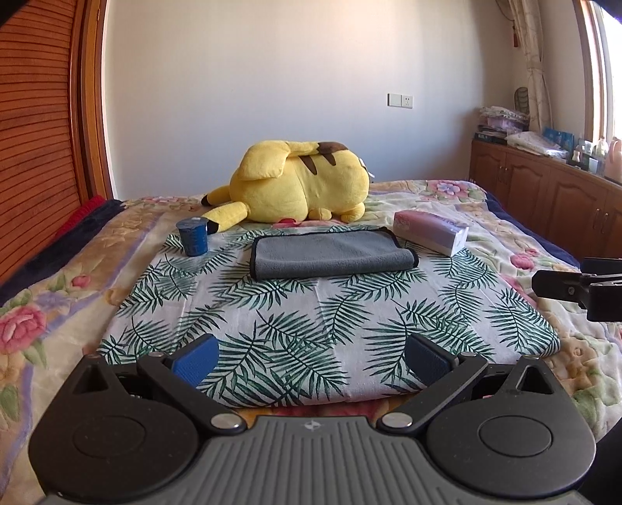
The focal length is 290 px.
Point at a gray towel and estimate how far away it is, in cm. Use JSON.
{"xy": [331, 255], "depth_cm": 51.8}
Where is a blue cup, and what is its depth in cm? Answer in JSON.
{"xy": [193, 237], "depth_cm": 51.5}
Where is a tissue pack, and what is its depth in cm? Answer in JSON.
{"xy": [432, 231], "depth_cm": 55.4}
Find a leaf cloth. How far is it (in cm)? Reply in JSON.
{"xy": [311, 319], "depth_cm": 37.6}
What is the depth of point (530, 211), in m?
1.229
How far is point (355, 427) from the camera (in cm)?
5.8
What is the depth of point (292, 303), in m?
0.406
